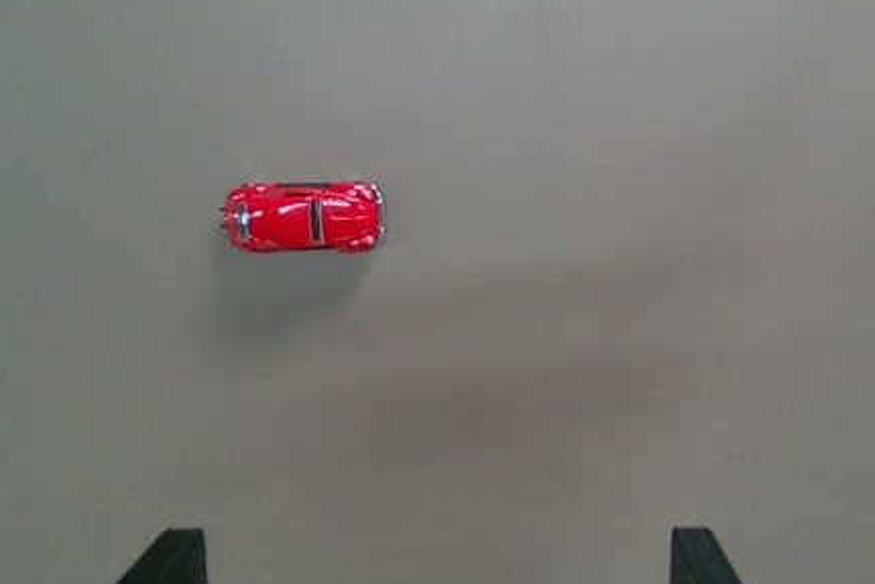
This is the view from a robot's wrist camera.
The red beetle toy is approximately 43 mm in width.
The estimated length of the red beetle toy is 103 mm.
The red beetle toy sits 503 mm from the camera.
